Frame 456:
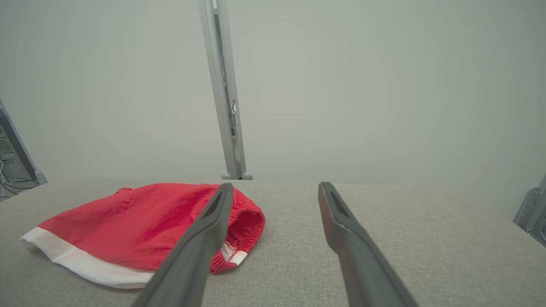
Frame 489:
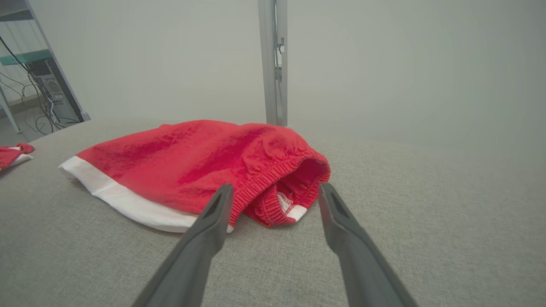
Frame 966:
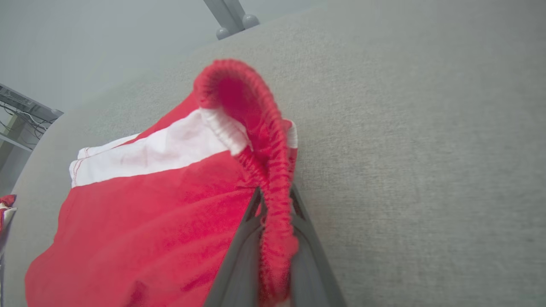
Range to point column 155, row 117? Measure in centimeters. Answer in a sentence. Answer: Along the camera's viewing axis, point column 155, row 117 is 23.7 centimeters out.
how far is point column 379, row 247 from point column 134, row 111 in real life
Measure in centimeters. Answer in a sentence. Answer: A straight line from point column 134, row 111 to point column 379, row 247 would be 29.8 centimeters long.
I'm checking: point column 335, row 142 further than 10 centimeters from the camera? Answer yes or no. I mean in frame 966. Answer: yes
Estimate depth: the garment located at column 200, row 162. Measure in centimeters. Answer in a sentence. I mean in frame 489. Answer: Along the camera's viewing axis, the garment located at column 200, row 162 is 21.8 centimeters out.
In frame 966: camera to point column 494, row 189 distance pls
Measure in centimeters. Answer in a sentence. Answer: Along the camera's viewing axis, point column 494, row 189 is 9.8 centimeters out.
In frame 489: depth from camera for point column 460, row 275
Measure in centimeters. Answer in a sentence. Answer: Measured from the camera, point column 460, row 275 is 15.5 centimeters away.
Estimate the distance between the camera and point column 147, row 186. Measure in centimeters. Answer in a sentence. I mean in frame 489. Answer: Seen from the camera, point column 147, row 186 lies at a depth of 21.4 centimeters.
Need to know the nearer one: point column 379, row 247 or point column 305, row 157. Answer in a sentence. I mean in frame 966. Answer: Depth-wise, of point column 379, row 247 and point column 305, row 157, the nearer is point column 379, row 247.
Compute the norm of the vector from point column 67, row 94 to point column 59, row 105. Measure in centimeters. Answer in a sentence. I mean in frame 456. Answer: A string stretched from point column 67, row 94 to point column 59, row 105 would measure 7.4 centimeters.
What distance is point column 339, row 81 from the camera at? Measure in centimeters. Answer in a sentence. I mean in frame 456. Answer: The distance from the camera to point column 339, row 81 comes out to 59.4 centimeters.
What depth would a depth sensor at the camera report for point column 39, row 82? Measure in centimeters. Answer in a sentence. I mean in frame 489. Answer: Point column 39, row 82 lies at roughly 111.4 centimeters from the camera.
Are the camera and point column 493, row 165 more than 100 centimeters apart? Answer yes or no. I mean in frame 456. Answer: no
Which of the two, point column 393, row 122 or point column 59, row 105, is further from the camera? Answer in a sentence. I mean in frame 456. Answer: Of point column 393, row 122 and point column 59, row 105, the one with the larger depth is point column 59, row 105.
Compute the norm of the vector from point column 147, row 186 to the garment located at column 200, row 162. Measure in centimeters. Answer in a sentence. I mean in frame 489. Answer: As the crow flies, point column 147, row 186 to the garment located at column 200, row 162 is 5.9 centimeters.
